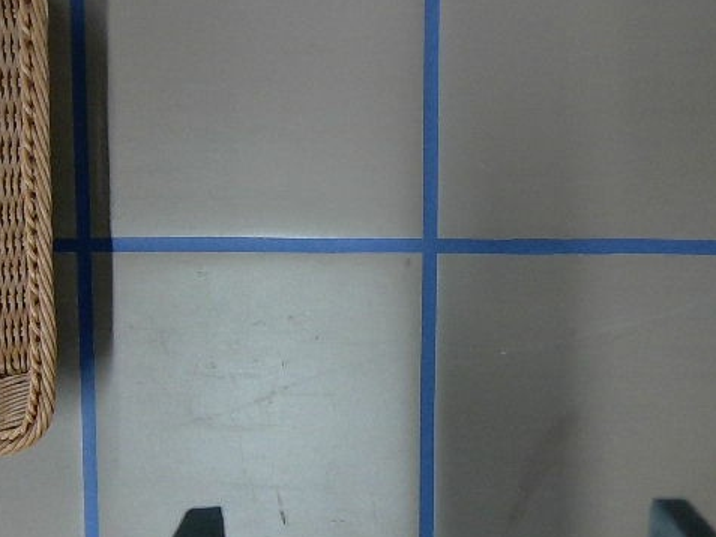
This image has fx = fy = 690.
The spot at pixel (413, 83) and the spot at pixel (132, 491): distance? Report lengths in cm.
roughly 35 cm
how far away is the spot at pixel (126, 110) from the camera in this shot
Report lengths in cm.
roughly 47 cm
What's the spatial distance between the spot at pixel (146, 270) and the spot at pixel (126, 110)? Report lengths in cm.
roughly 11 cm
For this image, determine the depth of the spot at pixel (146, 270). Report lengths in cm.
roughly 48 cm
